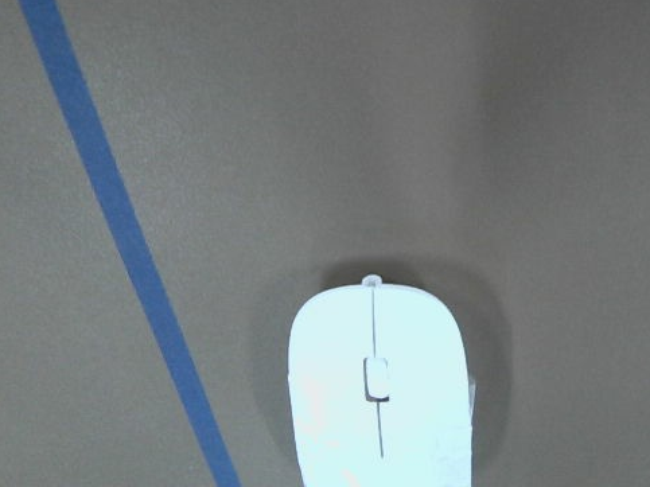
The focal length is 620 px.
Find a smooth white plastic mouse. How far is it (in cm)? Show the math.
Position in the image: (381, 400)
Opposite edges: (288, 380), (467, 380)
Size in the image = 467 − 288 = 179 px
Real size ≈ 5.7 cm
Distance from the camera = focal length × real size / size in the image = 620 × 5.7 / 179 = 19.7 cm
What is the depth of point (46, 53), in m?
0.169
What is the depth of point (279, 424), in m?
0.235
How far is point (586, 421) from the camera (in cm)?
22.7
